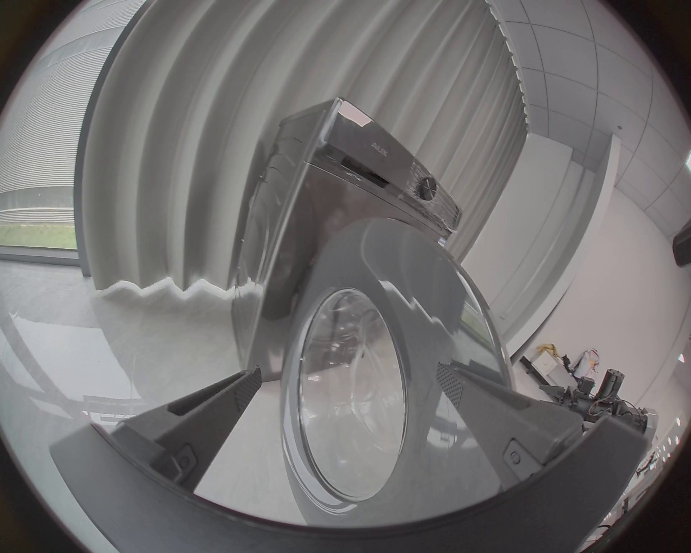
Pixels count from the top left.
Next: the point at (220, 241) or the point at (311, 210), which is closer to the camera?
the point at (311, 210)

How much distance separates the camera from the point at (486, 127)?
108.1 centimeters

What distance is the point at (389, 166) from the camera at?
33.0 centimeters

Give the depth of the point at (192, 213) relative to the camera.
58.1 centimeters

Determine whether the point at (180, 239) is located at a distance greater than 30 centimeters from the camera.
yes

